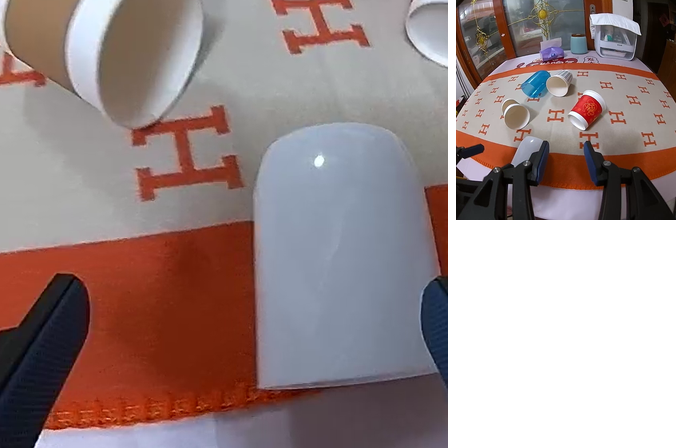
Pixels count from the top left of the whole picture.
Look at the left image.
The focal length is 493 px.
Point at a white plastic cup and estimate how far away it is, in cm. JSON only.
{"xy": [344, 258], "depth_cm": 14.6}
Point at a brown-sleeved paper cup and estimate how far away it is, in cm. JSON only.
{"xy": [100, 43], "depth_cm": 16.6}
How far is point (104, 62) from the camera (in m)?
0.177
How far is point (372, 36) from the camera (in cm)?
25.9
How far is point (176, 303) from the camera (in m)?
0.189
